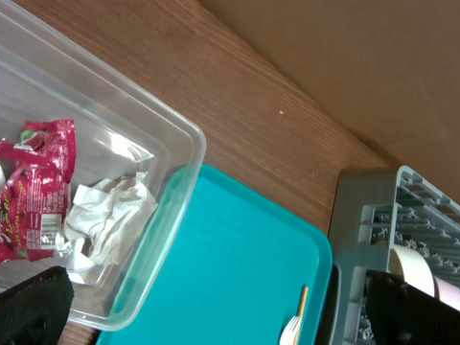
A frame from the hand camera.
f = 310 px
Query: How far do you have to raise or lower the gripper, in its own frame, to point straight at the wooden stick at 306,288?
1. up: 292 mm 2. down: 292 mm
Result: 2
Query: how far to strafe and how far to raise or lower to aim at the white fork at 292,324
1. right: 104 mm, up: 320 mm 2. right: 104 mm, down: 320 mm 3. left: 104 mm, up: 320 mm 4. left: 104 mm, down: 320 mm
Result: 2
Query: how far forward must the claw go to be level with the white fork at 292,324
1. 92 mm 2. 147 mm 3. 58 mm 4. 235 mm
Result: 4
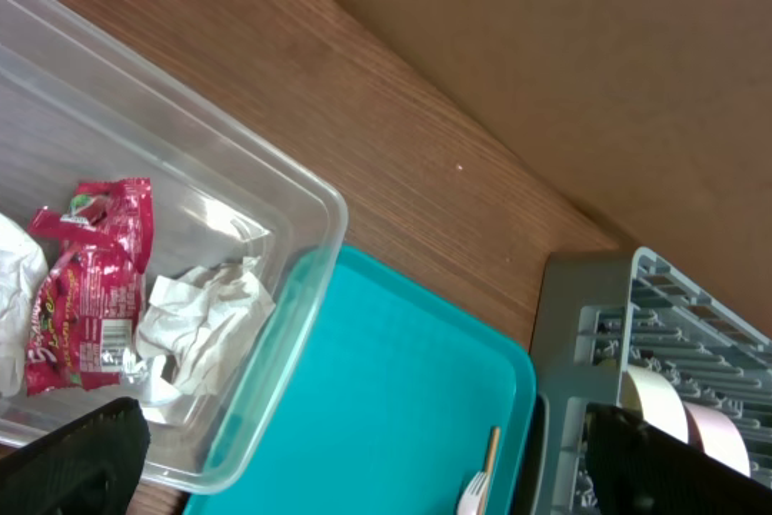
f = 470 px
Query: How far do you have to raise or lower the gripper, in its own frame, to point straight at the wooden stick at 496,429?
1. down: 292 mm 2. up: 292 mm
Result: 1
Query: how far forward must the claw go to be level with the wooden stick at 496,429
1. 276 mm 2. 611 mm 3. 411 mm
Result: 1
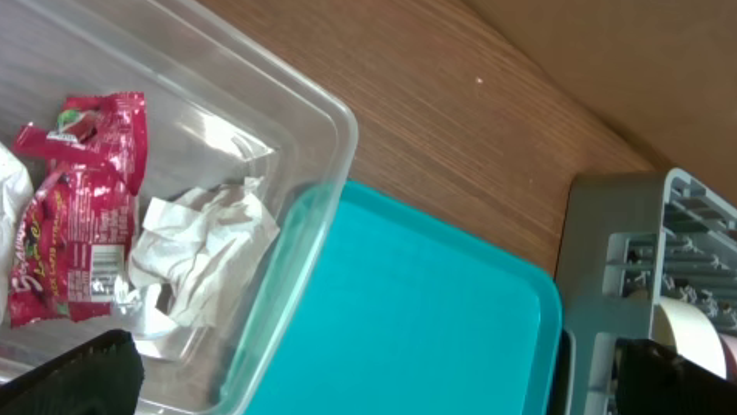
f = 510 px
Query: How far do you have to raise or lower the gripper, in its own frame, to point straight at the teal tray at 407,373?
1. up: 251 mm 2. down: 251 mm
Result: 2
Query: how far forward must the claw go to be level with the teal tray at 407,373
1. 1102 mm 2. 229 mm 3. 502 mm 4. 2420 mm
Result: 2
